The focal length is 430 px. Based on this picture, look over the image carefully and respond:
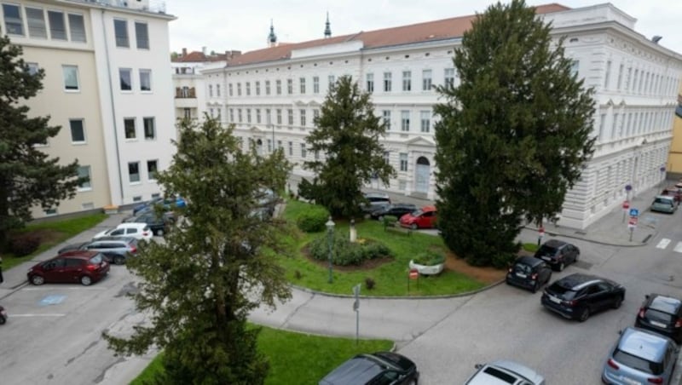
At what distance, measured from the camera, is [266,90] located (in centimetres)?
5072

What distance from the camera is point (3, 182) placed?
22781 millimetres

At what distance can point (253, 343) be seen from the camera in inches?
422

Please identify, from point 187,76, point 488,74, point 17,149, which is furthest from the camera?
point 187,76

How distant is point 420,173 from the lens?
37156 mm

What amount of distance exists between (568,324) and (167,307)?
13.8m

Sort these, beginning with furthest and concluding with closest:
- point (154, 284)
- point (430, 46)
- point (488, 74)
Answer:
point (430, 46) > point (488, 74) > point (154, 284)

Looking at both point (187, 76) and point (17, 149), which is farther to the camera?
point (187, 76)

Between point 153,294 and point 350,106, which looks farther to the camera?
point 350,106

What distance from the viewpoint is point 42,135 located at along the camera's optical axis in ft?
75.2

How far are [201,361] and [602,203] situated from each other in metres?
31.1

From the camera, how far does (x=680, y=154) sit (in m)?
48.1

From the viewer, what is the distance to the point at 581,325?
15.7 m

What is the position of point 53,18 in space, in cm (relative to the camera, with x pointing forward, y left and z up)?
(2883, 1930, 1170)

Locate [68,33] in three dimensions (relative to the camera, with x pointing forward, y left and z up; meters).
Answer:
(29.47, 18.68, 10.90)

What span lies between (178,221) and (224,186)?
179 centimetres

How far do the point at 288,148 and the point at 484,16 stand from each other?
32.4m

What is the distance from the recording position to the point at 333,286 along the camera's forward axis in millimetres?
18844

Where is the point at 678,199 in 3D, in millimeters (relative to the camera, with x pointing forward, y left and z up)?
(35719, -28025, -602)

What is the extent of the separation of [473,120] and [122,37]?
2670cm

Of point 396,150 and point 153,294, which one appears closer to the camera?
point 153,294

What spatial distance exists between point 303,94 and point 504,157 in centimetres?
3041

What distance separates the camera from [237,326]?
1030 cm
